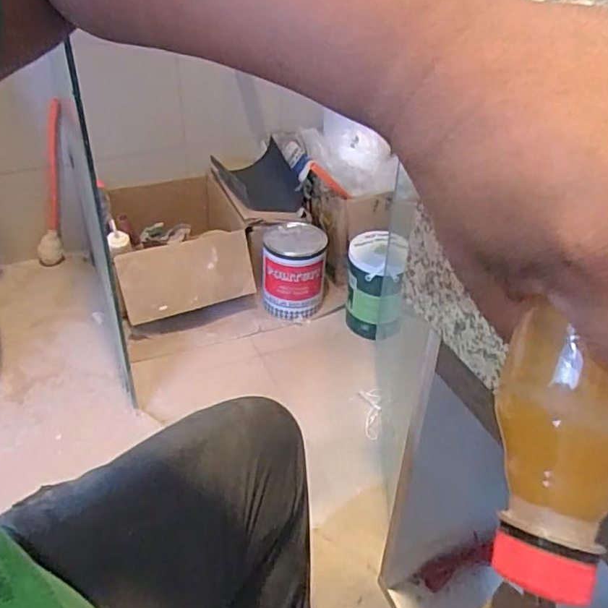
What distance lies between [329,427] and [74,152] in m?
0.992

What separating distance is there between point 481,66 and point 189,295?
1.333 meters

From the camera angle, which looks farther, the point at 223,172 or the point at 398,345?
the point at 223,172

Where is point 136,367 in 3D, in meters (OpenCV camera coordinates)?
(-0.403, 0.151, 1.394)

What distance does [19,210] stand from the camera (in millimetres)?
1652

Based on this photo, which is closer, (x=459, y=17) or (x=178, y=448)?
(x=459, y=17)

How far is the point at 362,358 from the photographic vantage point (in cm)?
146.5

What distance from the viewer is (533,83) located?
0.536 ft

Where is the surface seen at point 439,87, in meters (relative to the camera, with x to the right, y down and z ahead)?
(0.042, -0.068, 0.176)

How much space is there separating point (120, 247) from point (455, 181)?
4.442ft

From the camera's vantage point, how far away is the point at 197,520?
1.783 feet

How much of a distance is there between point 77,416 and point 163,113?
92.0cm

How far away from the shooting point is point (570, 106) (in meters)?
0.158

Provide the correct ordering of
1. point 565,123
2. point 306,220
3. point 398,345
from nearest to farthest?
point 565,123 → point 398,345 → point 306,220

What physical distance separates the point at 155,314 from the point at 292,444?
86.9 centimetres

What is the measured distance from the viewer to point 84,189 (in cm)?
159.6

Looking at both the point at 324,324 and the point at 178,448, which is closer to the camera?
the point at 178,448

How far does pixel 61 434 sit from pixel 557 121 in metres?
1.263

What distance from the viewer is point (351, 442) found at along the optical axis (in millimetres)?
1248

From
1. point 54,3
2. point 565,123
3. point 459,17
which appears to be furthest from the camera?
point 54,3

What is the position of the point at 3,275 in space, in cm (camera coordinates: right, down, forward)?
(-86.3, -8.3, 163.8)

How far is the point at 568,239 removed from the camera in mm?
154

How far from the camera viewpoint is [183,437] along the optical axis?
1.989 feet
